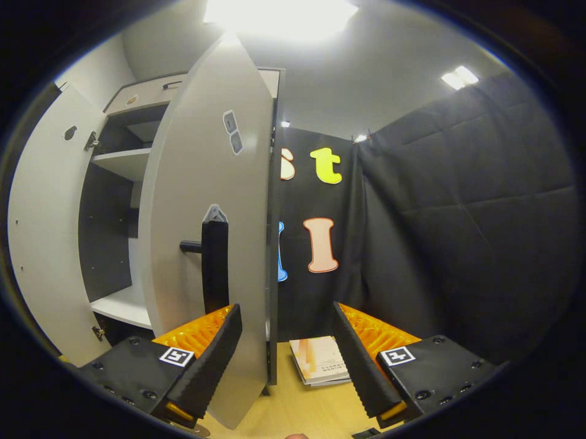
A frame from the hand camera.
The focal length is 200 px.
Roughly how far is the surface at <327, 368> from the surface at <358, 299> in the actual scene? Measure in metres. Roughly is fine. 0.60 metres.
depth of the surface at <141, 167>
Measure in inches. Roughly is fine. 18 inches.
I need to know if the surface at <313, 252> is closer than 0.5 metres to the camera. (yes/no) No.
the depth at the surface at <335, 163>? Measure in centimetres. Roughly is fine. 115 centimetres.
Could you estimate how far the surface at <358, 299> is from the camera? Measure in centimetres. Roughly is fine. 98 centimetres.
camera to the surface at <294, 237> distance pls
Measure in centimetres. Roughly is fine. 93 centimetres.
